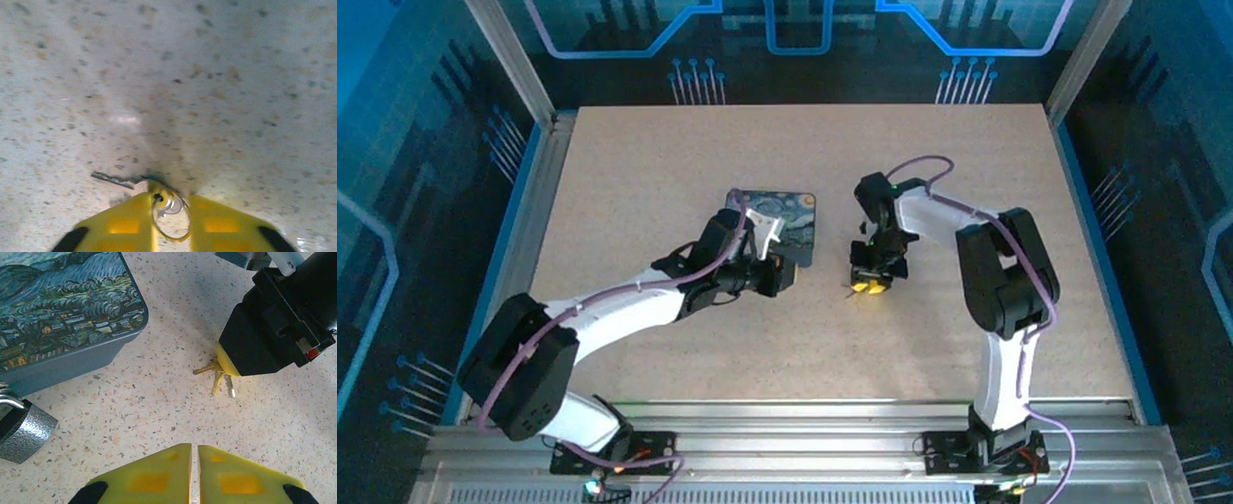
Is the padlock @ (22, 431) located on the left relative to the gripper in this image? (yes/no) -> yes
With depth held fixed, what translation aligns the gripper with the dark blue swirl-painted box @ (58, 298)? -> About 6.5 cm to the left and 4.9 cm up.
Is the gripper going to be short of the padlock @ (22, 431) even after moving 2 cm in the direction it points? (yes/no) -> yes
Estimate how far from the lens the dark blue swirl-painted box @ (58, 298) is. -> Approximately 11.6 cm.
